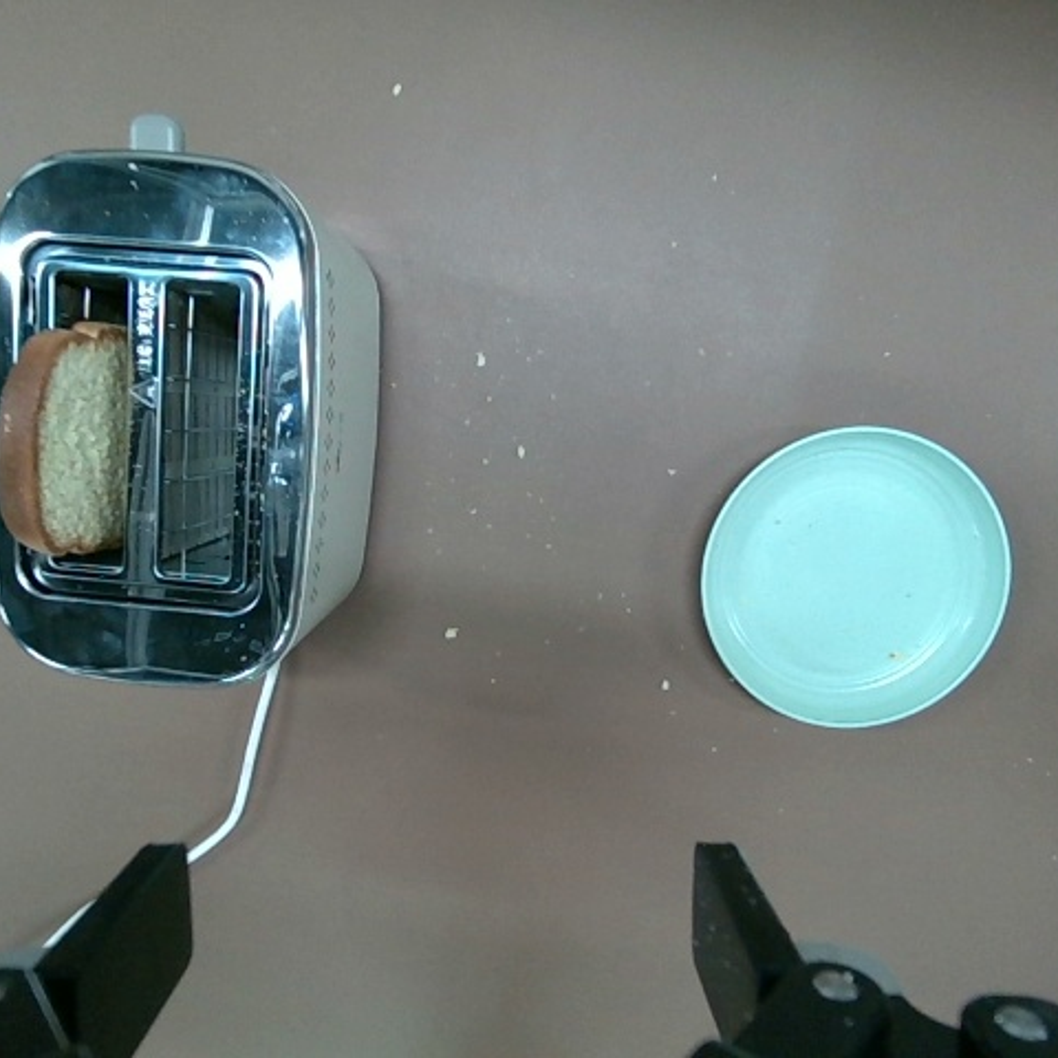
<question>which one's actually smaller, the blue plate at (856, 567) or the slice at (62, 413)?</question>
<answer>The slice.</answer>
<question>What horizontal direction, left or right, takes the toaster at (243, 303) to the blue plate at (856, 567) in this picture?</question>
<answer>Right.</answer>
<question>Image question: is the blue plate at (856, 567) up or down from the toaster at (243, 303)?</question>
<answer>Down.</answer>
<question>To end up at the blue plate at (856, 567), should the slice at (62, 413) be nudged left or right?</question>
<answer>Right.</answer>
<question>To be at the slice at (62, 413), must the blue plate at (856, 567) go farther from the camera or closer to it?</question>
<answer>Closer.</answer>
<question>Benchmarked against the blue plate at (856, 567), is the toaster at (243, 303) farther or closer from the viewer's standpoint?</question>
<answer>Closer.</answer>
